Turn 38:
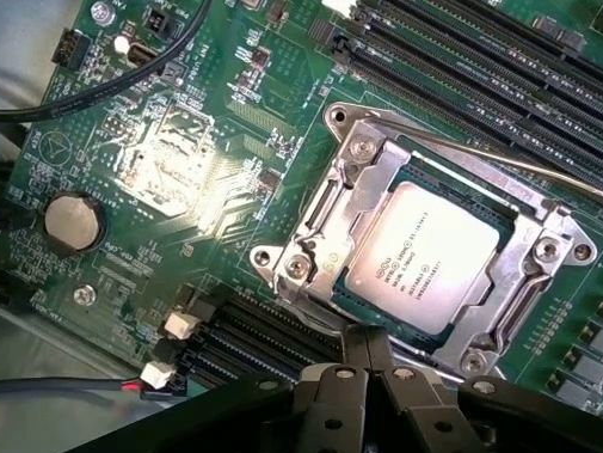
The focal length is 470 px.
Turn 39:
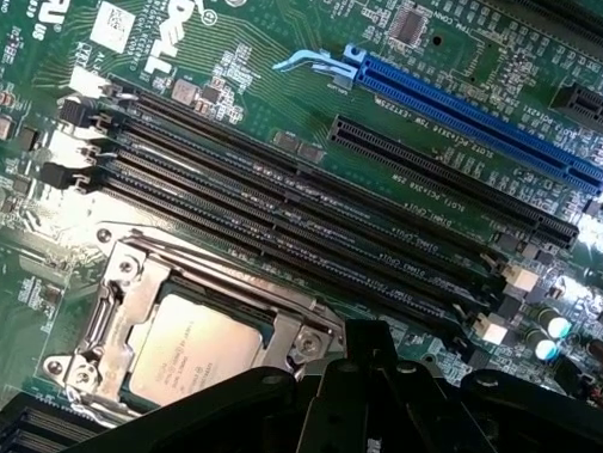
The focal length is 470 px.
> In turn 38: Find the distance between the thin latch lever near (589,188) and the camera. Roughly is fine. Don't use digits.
fourteen centimetres
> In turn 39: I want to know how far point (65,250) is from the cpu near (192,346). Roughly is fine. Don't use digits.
six centimetres
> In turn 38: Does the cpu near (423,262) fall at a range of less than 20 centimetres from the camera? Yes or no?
yes
